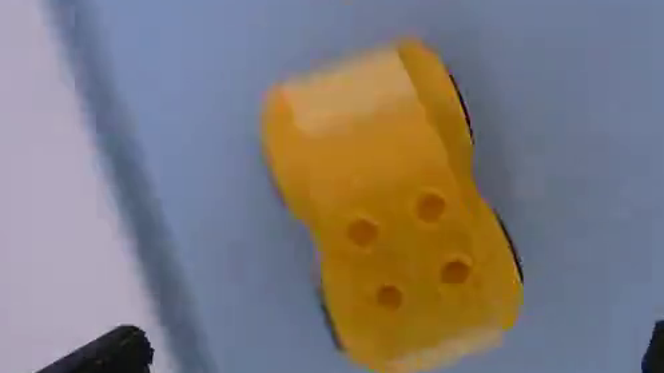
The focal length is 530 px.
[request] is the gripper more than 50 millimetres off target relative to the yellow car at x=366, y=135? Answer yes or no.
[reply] no
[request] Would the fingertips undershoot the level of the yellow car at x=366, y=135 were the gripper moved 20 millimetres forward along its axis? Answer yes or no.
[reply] yes
